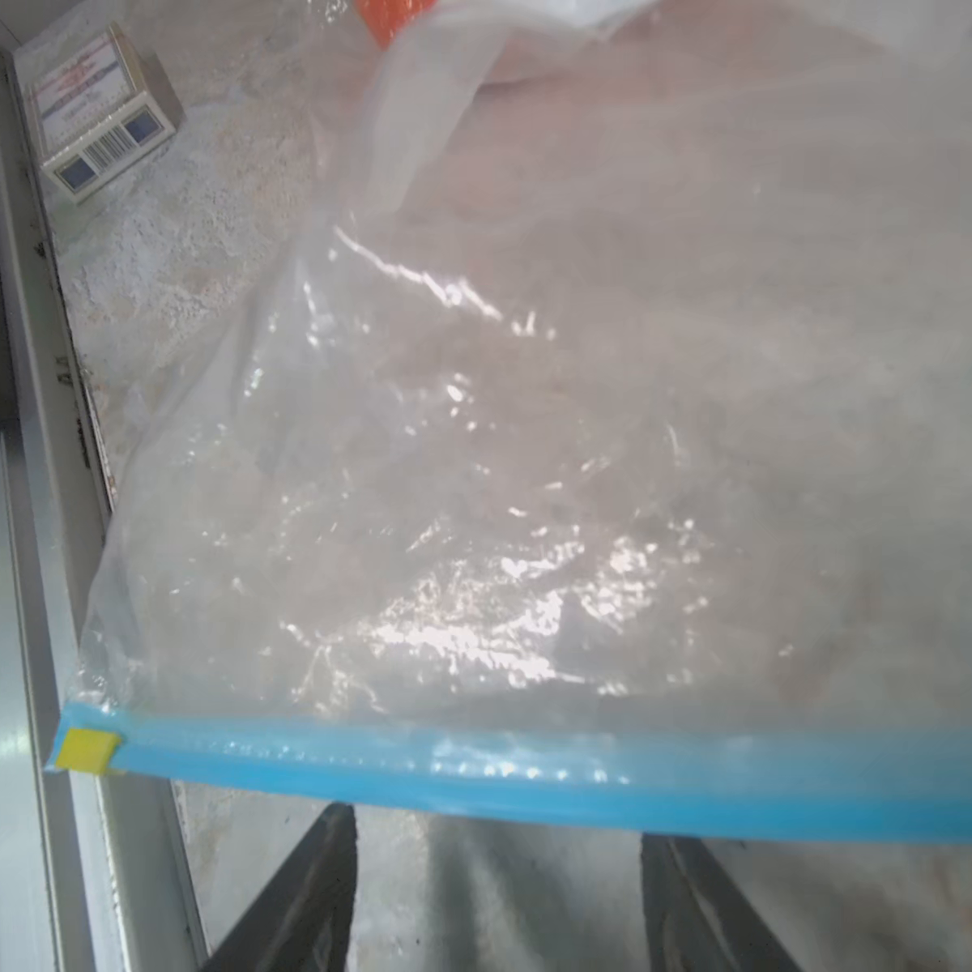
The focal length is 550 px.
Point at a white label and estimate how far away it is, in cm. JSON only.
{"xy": [84, 89], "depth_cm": 27.9}
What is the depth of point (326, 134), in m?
0.236
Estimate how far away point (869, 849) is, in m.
0.096
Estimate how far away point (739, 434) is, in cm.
12.9
